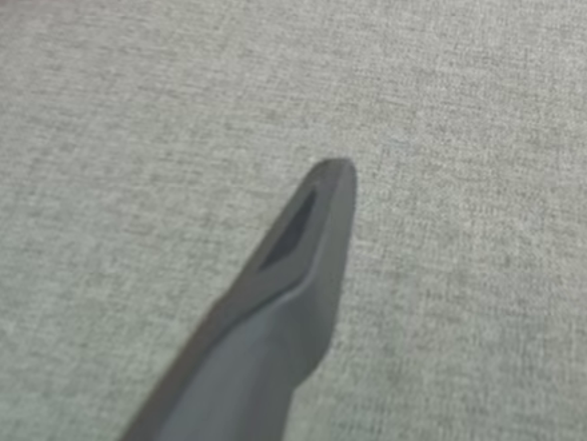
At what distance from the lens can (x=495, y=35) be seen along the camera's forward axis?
0.571 ft

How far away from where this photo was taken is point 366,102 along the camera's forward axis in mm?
165

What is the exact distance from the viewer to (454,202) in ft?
0.477

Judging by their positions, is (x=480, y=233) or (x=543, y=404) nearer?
(x=543, y=404)

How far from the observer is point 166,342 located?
0.138m

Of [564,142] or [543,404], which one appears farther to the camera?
[564,142]

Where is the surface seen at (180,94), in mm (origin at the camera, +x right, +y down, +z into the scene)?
(-27, -31, 173)

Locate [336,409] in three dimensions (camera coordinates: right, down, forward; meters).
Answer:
(0.008, 0.034, 0.127)

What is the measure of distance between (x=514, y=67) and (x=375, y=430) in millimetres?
99

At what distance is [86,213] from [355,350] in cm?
6.5

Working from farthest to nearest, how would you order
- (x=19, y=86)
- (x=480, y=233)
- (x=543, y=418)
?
(x=19, y=86) → (x=480, y=233) → (x=543, y=418)

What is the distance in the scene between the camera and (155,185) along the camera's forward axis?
0.158m

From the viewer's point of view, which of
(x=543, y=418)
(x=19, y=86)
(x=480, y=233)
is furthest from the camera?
(x=19, y=86)

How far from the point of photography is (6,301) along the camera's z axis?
148 millimetres

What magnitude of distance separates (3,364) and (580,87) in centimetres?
13.9

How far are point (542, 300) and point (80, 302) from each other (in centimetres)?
9.0

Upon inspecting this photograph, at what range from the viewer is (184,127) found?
0.546 feet

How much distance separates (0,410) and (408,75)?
109mm

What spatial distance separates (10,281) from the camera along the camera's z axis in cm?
15.0

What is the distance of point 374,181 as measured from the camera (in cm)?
15.1

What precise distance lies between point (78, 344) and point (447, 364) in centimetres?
6.8

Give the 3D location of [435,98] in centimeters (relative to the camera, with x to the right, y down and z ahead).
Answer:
(3.5, -3.1, 16.3)
